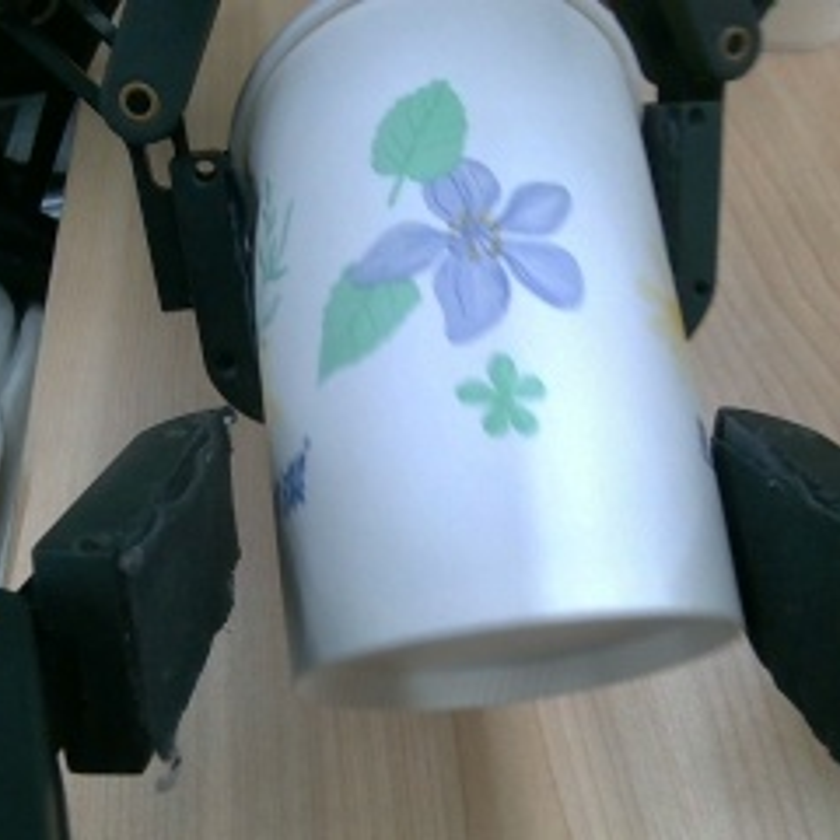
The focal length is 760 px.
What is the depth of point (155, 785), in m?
0.178
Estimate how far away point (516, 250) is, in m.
0.076
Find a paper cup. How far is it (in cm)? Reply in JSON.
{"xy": [498, 516], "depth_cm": 6.9}
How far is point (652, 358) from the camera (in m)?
0.079
